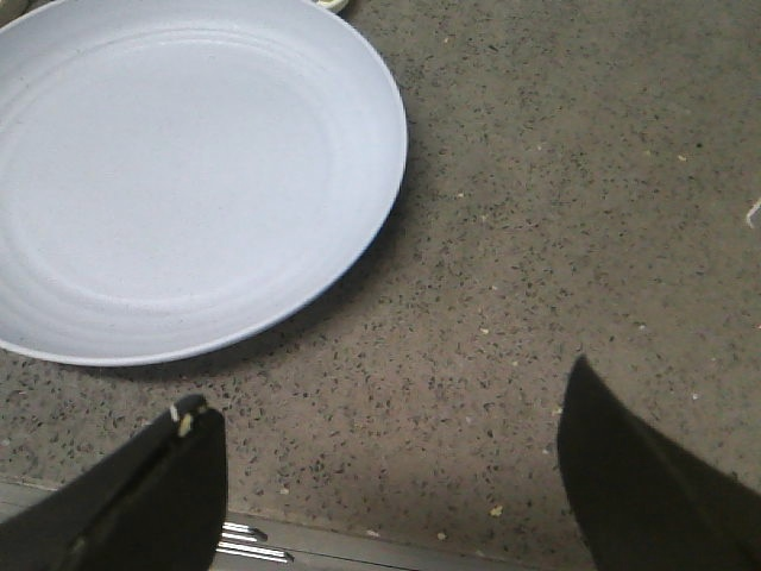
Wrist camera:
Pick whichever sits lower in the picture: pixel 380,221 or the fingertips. the fingertips
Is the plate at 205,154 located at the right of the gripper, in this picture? no
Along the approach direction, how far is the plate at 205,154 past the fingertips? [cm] ~20.4 cm
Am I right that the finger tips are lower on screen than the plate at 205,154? yes
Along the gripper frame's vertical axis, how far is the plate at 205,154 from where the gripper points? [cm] up: 2.2 cm
